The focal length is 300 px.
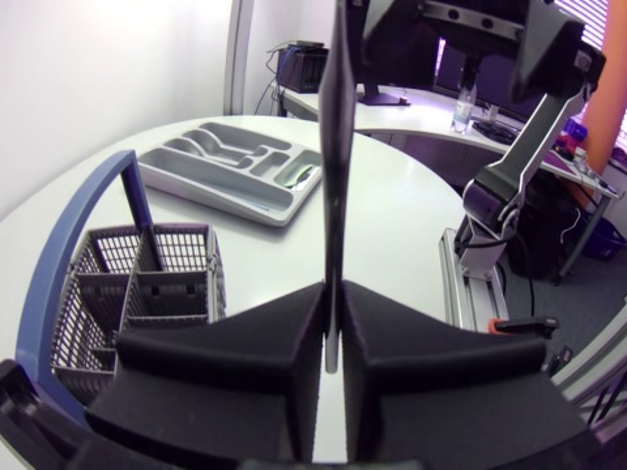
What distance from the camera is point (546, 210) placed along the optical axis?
1306 mm

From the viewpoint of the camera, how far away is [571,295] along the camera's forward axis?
4.605ft

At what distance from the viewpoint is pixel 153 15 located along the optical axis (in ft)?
2.057

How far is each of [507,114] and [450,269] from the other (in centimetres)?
222.3

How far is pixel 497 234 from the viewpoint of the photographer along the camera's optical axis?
354mm

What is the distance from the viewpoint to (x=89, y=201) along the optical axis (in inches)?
5.37

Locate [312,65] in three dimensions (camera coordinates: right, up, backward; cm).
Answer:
(-1.3, 79.3, -123.2)

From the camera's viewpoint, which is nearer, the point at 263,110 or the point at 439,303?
the point at 439,303

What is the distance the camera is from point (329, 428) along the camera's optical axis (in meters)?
0.250

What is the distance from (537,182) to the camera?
146.9 centimetres

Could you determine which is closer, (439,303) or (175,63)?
(439,303)

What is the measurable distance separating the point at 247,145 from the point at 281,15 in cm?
132.0

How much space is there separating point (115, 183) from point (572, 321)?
7.265ft

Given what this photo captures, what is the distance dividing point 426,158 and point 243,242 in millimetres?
1904

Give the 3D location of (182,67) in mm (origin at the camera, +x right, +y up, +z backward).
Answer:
(-495, 601, -883)

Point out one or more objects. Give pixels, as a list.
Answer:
- grey drawer organizer (234, 162)
- knife (335, 157)
- basket (124, 300)

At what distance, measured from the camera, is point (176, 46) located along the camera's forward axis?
805 millimetres

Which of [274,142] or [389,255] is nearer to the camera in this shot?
[389,255]
